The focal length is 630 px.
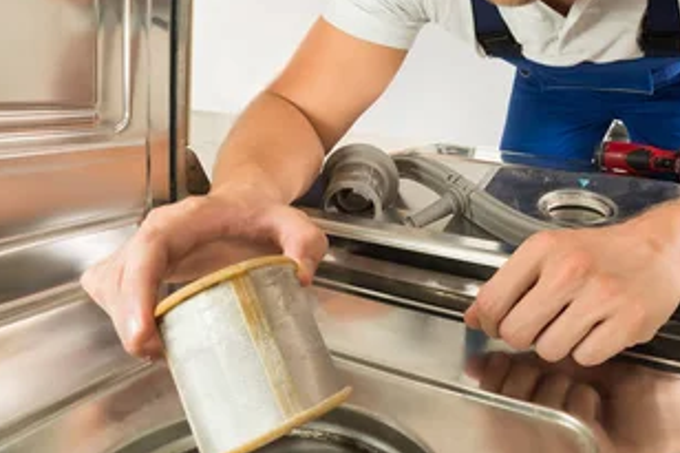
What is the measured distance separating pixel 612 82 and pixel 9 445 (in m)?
1.08

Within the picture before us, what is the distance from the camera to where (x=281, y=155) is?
2.80ft

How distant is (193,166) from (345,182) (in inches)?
7.0

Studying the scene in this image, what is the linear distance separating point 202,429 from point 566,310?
27 cm

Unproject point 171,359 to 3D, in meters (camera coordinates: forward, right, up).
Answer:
(0.37, -0.09, -0.07)

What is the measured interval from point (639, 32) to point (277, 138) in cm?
59

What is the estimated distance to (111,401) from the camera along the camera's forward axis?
0.49 metres

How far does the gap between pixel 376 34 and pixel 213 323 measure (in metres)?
0.80

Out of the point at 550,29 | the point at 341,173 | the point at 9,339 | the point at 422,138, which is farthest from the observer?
the point at 422,138

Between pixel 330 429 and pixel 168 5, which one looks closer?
pixel 330 429

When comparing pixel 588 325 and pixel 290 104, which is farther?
pixel 290 104

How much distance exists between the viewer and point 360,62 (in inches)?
41.6

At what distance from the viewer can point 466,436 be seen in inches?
16.6

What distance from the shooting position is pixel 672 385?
1.53 feet

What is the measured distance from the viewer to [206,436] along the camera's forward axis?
356 millimetres

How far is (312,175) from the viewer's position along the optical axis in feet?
2.86

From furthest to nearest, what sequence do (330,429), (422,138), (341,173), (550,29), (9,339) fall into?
(422,138) > (550,29) > (341,173) > (9,339) > (330,429)

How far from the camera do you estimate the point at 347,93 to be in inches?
41.3

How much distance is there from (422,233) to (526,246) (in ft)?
0.53

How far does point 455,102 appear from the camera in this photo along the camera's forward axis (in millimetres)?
2074

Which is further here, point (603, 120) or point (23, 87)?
point (603, 120)

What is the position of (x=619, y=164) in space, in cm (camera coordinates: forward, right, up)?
(107, 50, 11)

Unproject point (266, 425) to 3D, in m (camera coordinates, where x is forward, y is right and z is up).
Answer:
(0.34, -0.03, -0.10)
